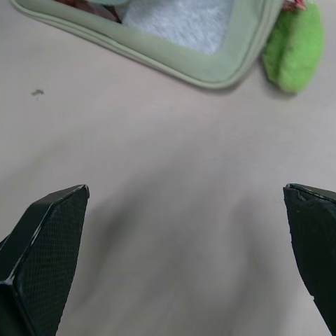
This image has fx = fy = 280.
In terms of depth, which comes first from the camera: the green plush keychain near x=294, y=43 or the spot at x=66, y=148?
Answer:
Closer: the spot at x=66, y=148
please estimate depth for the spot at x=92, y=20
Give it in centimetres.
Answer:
Looks like 22.8 cm.
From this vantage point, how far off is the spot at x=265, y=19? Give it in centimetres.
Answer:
18.8 cm from the camera.
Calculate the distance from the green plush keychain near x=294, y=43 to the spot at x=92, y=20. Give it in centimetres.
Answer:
Roughly 16.2 cm.
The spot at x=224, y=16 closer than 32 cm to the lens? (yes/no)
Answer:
yes
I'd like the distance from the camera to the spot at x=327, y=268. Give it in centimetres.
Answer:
7.4 cm or so.
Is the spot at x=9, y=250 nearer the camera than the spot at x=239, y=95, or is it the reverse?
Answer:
I'd say the spot at x=9, y=250.
